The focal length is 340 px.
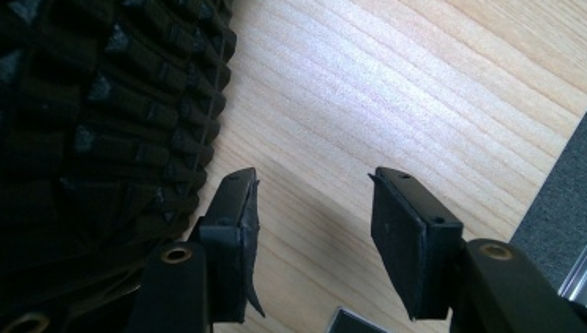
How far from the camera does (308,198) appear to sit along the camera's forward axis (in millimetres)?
128

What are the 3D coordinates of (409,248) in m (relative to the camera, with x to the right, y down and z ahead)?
(0.025, 0.018, 0.075)

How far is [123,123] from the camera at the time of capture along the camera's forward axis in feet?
0.253

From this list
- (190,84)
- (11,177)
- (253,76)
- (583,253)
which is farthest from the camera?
(583,253)

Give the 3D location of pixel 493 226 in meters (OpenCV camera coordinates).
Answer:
(0.076, 0.023, 0.132)

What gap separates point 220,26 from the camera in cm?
10.2

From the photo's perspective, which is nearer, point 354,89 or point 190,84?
point 190,84

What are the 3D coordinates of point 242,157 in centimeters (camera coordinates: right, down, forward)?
(-1.9, -0.4, 12.8)

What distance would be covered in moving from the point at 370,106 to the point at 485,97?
0.047m

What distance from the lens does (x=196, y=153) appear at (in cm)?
10.9

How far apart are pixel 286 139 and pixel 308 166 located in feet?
0.043

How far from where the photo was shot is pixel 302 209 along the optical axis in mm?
128

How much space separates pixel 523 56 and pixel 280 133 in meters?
0.103

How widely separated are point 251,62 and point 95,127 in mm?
75

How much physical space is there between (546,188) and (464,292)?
903 mm

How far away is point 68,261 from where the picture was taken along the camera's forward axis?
73 millimetres

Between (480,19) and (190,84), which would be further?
(480,19)

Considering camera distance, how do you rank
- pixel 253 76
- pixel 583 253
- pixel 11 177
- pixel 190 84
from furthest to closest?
pixel 583 253, pixel 253 76, pixel 190 84, pixel 11 177

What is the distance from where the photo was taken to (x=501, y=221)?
0.132 metres

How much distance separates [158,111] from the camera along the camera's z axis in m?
0.084

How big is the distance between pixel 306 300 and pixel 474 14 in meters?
0.131

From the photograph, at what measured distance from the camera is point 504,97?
137mm

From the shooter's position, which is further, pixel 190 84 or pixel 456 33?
pixel 456 33
